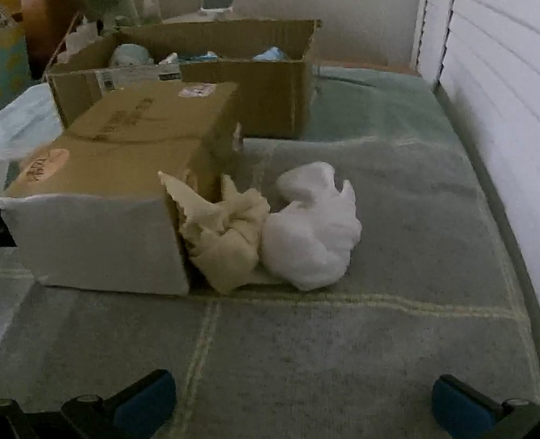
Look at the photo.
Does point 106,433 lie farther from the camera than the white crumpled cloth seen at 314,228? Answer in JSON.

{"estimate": false}

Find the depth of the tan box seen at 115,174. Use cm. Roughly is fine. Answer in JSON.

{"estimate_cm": 16}

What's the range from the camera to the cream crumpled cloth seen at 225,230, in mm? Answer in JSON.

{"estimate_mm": 176}

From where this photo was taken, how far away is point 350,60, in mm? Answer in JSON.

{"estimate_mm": 950}

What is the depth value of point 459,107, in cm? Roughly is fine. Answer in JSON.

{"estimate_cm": 37}

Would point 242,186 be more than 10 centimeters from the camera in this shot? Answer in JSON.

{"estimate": true}

